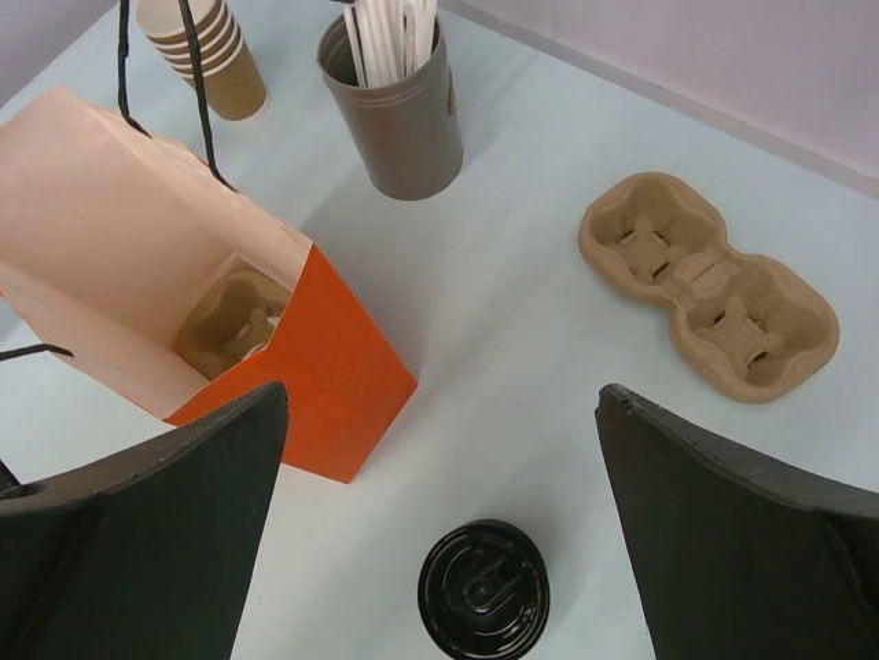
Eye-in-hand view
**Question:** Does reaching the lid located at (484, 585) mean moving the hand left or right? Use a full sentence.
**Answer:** Measured against the claw, the lid located at (484, 585) lies right.

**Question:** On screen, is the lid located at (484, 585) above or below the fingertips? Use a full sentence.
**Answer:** The lid located at (484, 585) appears below the fingertips in the frame.

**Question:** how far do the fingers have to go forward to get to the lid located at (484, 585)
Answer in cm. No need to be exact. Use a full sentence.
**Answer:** Projected onto the approach axis, the distance from the fingertips to the lid located at (484, 585) comes to 2 cm.

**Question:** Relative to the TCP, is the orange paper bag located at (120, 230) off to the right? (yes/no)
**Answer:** no

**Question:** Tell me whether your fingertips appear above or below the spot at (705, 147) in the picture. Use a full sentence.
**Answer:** The fingertips appear below the spot at (705, 147) in the picture.

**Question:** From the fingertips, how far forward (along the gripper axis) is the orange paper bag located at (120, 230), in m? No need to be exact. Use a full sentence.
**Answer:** The axial distance from the jaws to the orange paper bag located at (120, 230) is 0.23 m.

